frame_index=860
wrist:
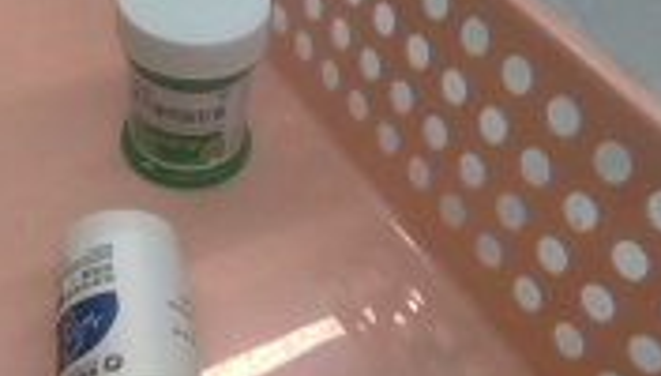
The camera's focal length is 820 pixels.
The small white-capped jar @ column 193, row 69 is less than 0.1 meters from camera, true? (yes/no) No.
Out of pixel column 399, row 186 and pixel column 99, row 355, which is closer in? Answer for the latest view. Pixel column 99, row 355.
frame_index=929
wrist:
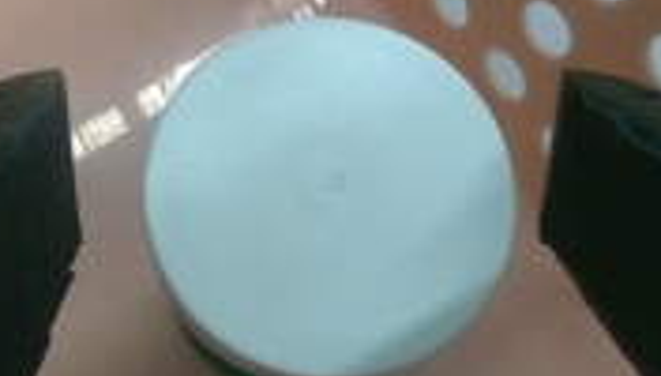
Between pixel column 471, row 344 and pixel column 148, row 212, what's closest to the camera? Pixel column 148, row 212.
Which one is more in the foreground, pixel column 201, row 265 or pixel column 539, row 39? Pixel column 201, row 265.
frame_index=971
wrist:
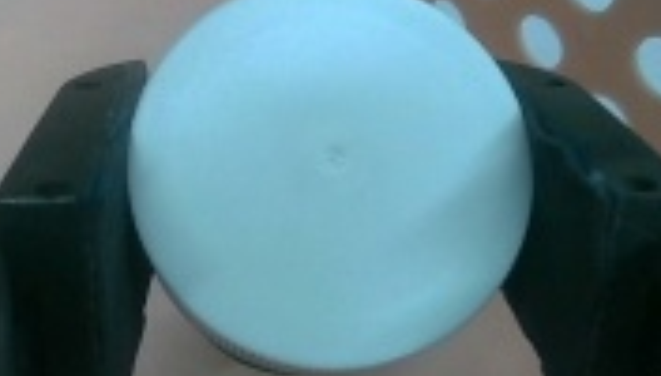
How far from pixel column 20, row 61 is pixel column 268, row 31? 0.107 meters.
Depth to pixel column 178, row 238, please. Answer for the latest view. 0.075 meters.
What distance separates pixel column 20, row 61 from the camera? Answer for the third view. 0.165 meters.
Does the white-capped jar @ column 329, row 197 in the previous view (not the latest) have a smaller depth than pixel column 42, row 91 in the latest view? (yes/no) Yes.
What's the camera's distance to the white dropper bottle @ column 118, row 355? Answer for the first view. 0.165 meters.
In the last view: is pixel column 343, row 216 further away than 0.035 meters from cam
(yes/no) Yes.
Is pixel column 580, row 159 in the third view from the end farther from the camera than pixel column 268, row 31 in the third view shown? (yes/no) Yes.
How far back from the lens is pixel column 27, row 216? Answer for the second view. 0.080 meters.
